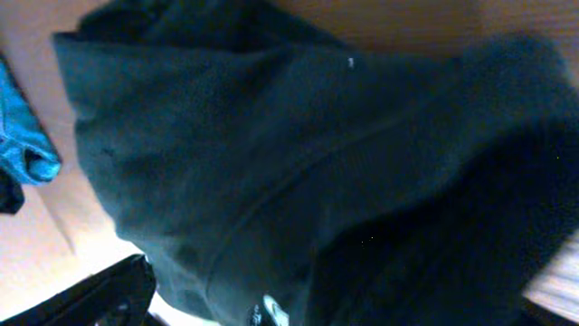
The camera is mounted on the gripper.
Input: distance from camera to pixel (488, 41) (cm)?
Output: 7.8 centimetres, roughly.
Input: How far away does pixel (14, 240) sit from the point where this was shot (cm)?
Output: Somewhere near 69.4 centimetres.
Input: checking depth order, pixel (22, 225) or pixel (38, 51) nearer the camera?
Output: It looks like pixel (38, 51) is nearer.
